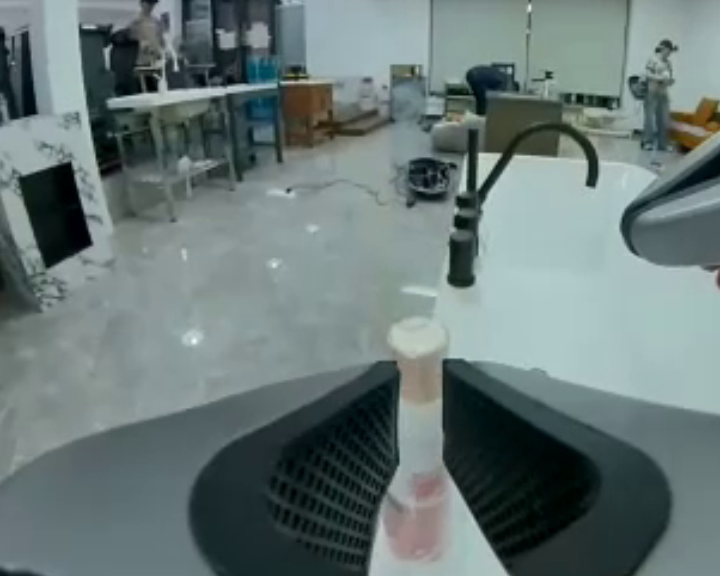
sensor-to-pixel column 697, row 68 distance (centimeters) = 323
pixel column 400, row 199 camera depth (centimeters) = 247
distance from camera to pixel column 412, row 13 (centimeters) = 406
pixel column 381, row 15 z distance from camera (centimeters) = 418
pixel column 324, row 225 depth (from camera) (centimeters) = 216
